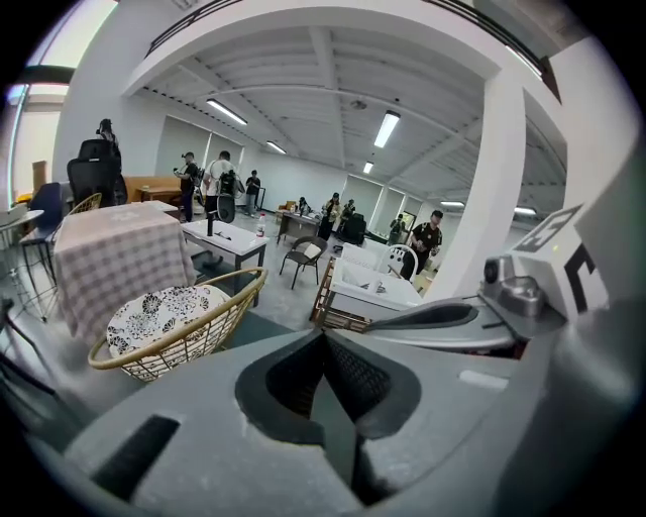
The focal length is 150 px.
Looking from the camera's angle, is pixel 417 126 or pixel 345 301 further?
pixel 417 126

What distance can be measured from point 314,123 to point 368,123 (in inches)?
50.32

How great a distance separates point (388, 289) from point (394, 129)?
9.824ft

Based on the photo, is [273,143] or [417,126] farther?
[273,143]

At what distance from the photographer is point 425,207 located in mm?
4617

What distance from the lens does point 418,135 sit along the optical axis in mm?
2087

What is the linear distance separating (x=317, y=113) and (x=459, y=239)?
3.293 metres

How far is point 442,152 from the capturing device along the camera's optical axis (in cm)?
200.9

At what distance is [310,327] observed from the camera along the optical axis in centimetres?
152.1

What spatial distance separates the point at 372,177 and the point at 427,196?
2042mm

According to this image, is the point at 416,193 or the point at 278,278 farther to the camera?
the point at 416,193

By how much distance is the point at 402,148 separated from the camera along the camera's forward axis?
9.318 feet

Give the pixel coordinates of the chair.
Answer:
(177, 323)

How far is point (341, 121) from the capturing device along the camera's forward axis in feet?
8.124

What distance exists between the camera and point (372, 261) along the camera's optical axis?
4.517 ft

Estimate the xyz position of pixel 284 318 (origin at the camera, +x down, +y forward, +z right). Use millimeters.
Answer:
(681, 1538, -420)

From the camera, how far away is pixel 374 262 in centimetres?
137.4

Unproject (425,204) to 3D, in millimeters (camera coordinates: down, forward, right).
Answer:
(-1775, 4593, 3559)
